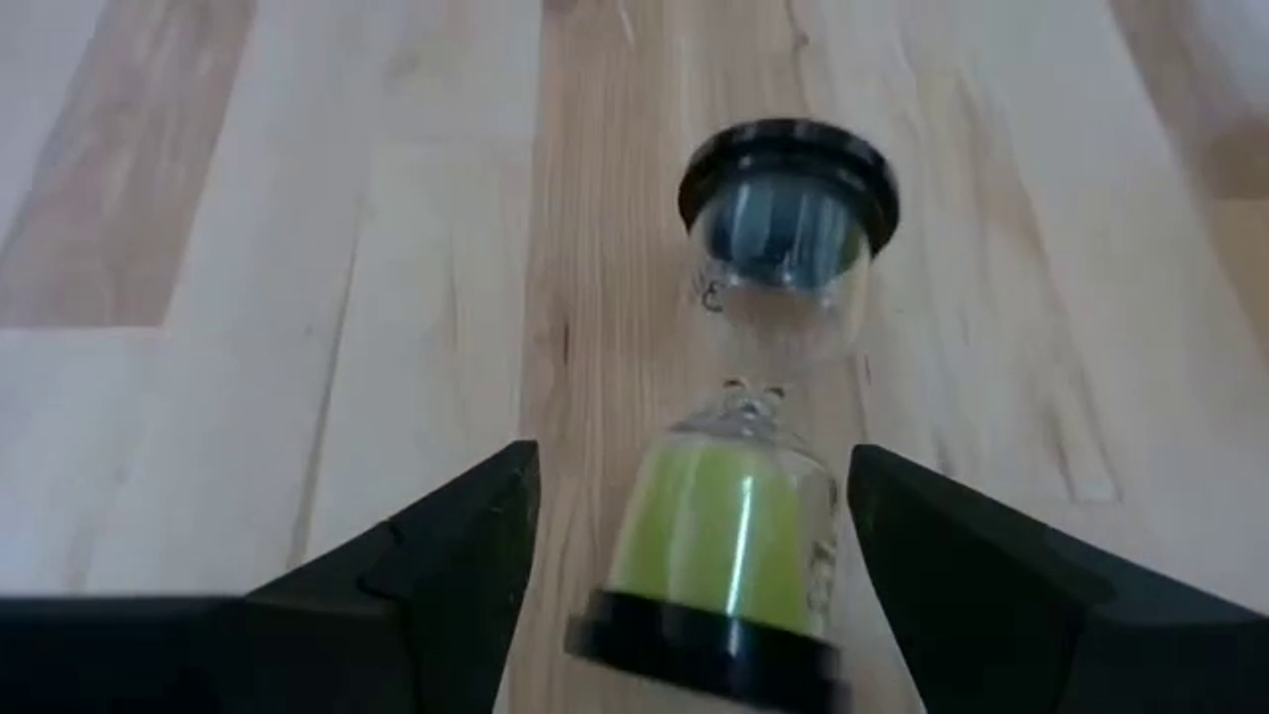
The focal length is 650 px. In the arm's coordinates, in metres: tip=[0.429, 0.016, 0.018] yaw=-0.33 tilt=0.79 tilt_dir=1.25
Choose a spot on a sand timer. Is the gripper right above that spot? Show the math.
Sand timer: at (706, 615)
Spot straight below the gripper: (698, 471)
Gap right in the image ≈ 0.001 m
Gap up in the image ≈ -0.023 m
Image right, in the arm's axes = (cos(yaw), sin(yaw)) = (cos(-0.33), sin(-0.33)) = (0.946, -0.324)
Image up, in the arm's axes = (-sin(yaw), cos(yaw)) = (0.324, 0.946)
Move = gap right · image right + gap up · image up = 0.001 · (0.946, -0.324) + (-0.023) · (0.324, 0.946) = (-0.007, -0.022) m
Goal = tip + move = (0.429, 0.016) + (-0.007, -0.022) = (0.422, -0.006) m
Length of the move = √((-0.007)² + (-0.022)²) = 0.023 m
Lined up (within 0.02 m)? 0.023 ≥ 0.02, so no
